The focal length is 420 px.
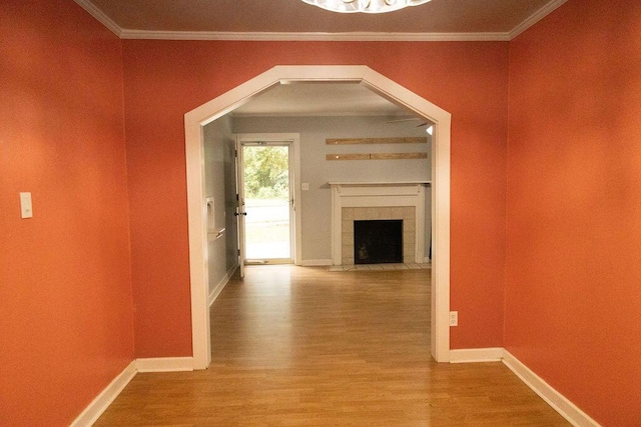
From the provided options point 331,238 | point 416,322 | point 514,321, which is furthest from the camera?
point 331,238

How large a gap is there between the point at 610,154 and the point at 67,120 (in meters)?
2.84

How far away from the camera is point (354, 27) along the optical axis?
9.58ft

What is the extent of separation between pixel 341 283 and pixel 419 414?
3.28 meters

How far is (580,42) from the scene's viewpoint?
2.35m

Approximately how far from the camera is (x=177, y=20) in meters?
2.76

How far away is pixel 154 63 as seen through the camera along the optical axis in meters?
3.01

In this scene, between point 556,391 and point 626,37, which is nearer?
point 626,37

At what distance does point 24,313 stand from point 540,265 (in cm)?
289

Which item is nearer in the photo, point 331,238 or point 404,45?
point 404,45

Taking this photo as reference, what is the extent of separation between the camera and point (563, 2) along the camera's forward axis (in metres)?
2.48

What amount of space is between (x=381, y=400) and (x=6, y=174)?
93.4 inches

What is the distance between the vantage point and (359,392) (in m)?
2.82

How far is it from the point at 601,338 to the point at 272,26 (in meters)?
2.72

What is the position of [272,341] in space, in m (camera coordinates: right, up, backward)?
(-0.42, -1.13, -3.73)

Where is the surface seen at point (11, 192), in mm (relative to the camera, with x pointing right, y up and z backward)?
(-1332, 91, -1829)

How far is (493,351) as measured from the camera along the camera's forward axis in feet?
10.7

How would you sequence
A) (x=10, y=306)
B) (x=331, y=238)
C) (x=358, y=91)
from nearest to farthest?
(x=10, y=306), (x=358, y=91), (x=331, y=238)

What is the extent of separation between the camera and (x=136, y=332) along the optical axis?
313 cm

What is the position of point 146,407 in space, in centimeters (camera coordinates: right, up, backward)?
(-109, -122, -265)

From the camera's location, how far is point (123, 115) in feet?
9.86

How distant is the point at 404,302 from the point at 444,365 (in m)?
1.65

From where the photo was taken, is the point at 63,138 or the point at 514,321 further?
the point at 514,321
